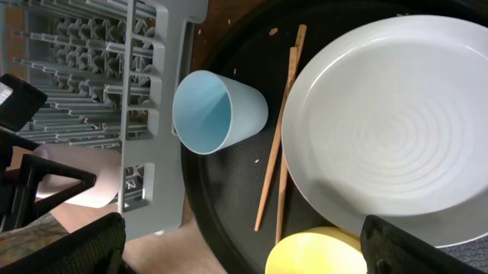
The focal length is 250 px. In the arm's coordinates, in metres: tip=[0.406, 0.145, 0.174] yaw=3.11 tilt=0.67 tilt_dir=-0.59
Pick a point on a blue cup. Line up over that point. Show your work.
Blue cup: at (219, 106)
Where the gripper would land: (343, 158)
Offset right in the image: about -0.125 m
Offset up in the image: about 0.051 m
Image right, in the arm's axes = (cos(yaw), sin(yaw)) = (cos(3.11), sin(3.11)) = (-1.000, 0.032)
Image up, in the arm's axes = (-sin(yaw), cos(yaw)) = (-0.032, -1.000)
Move = offset right * image right + offset up * image up = -0.125 * (-1.000, 0.032) + 0.051 * (-0.032, -1.000) = (0.123, -0.055) m
New position = tip + move = (0.406, 0.145) + (0.123, -0.055) = (0.529, 0.090) m
Distance to move = sqrt(0.123^2 + (-0.055)^2) = 0.135 m
Lined up before the move (within 0.02 m)? 0.135 >= 0.02, so no
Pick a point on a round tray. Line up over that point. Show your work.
Round tray: at (224, 174)
Where the gripper would land: (343, 158)
Offset right in the image: about -0.150 m
Offset up in the image: about -0.039 m
Image right, in the arm's axes = (cos(yaw), sin(yaw)) = (cos(3.11), sin(3.11)) = (-1.000, 0.032)
Image up, in the arm's axes = (-sin(yaw), cos(yaw)) = (-0.032, -1.000)
Move = offset right * image right + offset up * image up = -0.150 * (-1.000, 0.032) + (-0.039) * (-0.032, -1.000) = (0.151, 0.034) m
New position = tip + move = (0.406, 0.145) + (0.151, 0.034) = (0.557, 0.179) m
Distance to move = sqrt(0.151^2 + 0.034^2) = 0.155 m
Lined up before the move (within 0.02 m)? 0.155 >= 0.02, so no
